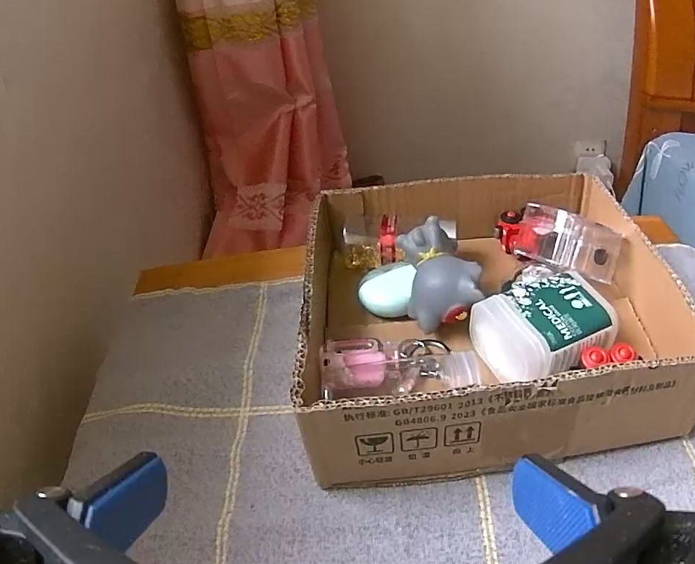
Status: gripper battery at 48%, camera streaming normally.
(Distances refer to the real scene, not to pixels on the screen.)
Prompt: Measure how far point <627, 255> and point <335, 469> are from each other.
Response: 279 millimetres.

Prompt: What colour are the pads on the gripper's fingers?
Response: Blue

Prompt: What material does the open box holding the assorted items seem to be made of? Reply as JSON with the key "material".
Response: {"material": "cardboard"}

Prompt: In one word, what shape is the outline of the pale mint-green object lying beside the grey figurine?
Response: Oval

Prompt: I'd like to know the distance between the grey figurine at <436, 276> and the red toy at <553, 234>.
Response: 116 millimetres.

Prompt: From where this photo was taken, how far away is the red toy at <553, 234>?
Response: 410 millimetres.

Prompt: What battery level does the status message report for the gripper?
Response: The gripper battery is at 48%.

